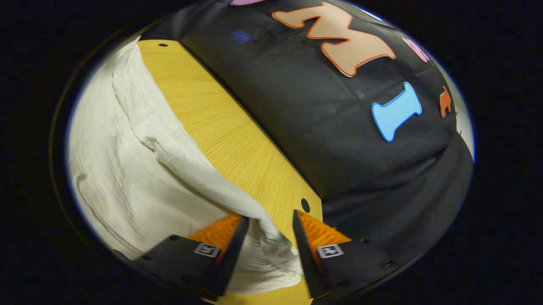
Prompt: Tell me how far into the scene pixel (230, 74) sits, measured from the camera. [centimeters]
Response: The depth is 38.2 cm.

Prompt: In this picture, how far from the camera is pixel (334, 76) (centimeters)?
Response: It's about 30.1 cm away.

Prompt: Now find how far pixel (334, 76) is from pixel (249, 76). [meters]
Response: Best guess: 0.269 m.

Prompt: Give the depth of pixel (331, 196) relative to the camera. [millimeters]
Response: Depth: 540 mm.

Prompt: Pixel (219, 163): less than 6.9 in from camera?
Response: nope

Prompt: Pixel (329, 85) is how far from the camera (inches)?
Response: The camera is 12.7 in from pixel (329, 85).

